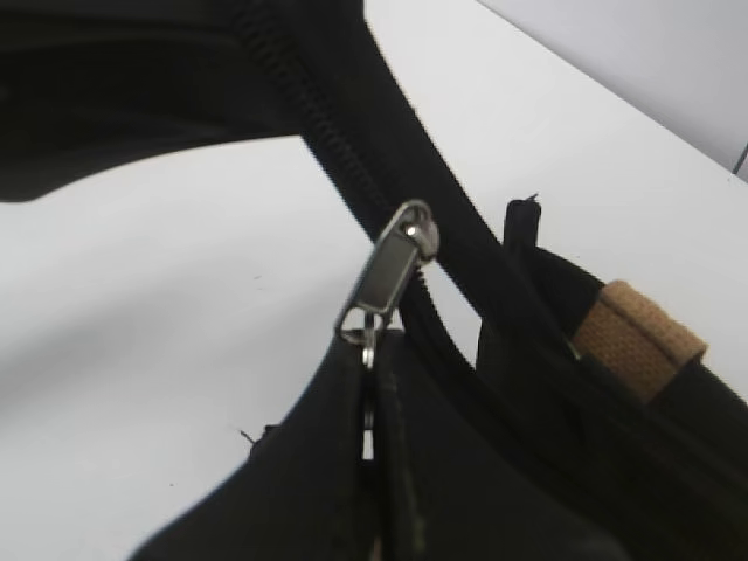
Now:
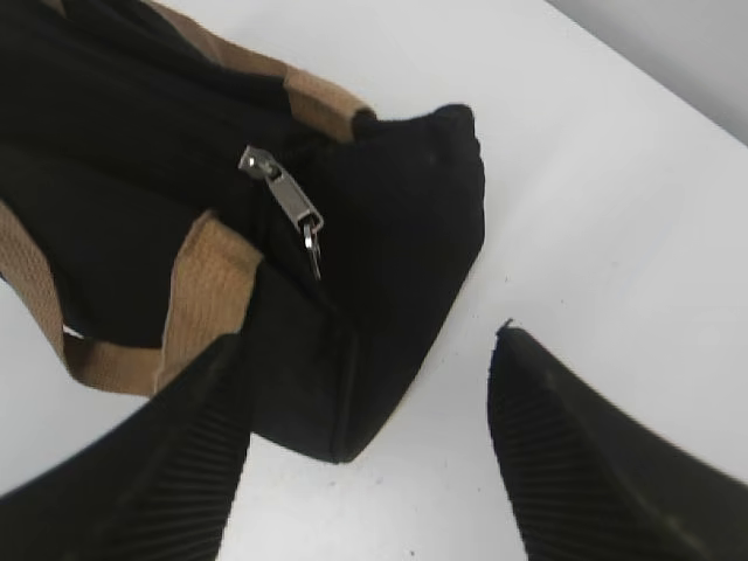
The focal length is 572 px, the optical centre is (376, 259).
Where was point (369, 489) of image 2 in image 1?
out of view
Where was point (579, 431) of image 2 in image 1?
on the gripper
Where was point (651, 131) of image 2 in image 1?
out of view
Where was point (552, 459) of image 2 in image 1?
on the gripper
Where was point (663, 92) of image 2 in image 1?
out of view
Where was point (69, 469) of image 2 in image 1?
on the gripper
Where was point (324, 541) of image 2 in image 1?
out of view
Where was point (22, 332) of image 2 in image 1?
out of view
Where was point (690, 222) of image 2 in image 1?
out of view
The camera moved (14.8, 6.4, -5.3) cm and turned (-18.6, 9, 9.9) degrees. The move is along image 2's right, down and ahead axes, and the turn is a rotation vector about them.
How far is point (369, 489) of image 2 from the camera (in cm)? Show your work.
Match in image 1: out of view, so can't triangulate
Depth by eye ≈ 32.4 cm
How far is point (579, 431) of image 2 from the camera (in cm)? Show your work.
Match in image 1: it moves with the camera, so can't triangulate
Depth by eye ≈ 8.1 cm
